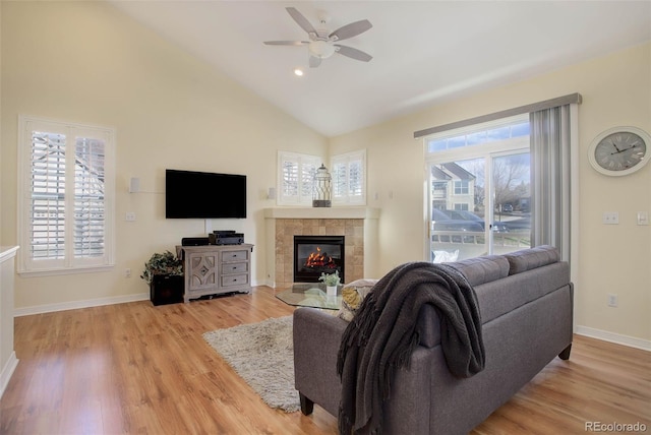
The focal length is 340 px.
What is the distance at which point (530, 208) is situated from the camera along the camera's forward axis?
12.3ft

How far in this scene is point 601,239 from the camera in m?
3.25

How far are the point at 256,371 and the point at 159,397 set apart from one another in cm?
67

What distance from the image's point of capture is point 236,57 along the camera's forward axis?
479cm

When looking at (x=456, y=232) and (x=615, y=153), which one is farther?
(x=456, y=232)

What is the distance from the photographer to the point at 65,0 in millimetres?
4109

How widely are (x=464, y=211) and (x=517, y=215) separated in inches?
26.8

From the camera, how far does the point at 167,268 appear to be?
457cm

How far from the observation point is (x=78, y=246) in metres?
4.25

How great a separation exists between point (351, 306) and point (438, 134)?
12.1ft

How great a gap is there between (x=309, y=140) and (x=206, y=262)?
2.95 m

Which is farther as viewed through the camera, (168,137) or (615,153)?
(168,137)

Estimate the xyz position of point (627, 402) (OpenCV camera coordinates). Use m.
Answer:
(1.95, 1.20, 2.17)

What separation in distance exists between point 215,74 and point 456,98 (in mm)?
3629

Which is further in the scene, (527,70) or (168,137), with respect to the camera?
(168,137)

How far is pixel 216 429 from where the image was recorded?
190 cm

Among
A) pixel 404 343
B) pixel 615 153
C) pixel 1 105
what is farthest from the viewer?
pixel 1 105

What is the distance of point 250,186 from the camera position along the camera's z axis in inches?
221

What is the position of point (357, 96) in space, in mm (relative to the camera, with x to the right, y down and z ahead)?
(475, -1803, 4969)

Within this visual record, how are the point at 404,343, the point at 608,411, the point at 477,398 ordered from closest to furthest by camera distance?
1. the point at 404,343
2. the point at 477,398
3. the point at 608,411

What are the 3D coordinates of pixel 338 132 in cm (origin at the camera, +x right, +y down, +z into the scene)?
(24, -159, 627)

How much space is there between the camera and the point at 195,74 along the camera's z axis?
5.10 meters

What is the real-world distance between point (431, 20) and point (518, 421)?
11.2ft
